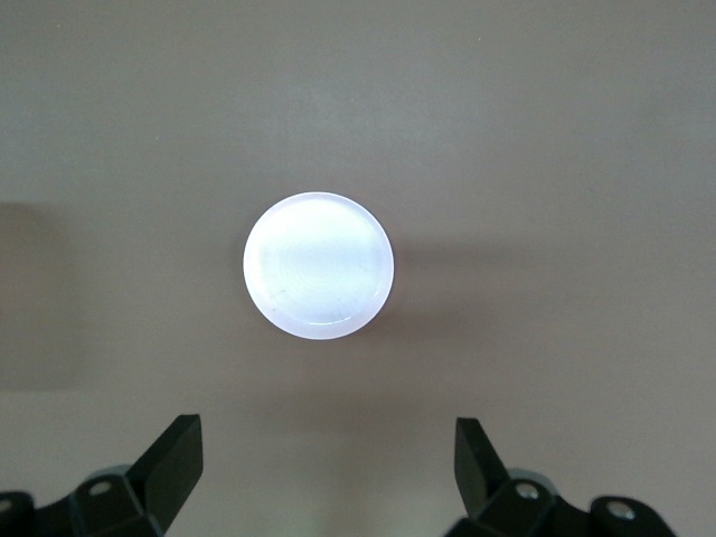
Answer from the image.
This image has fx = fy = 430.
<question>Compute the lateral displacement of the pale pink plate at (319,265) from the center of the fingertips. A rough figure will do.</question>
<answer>left: 4cm</answer>
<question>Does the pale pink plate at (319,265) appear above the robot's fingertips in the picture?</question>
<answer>yes</answer>
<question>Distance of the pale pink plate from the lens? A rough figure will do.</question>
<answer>55cm</answer>
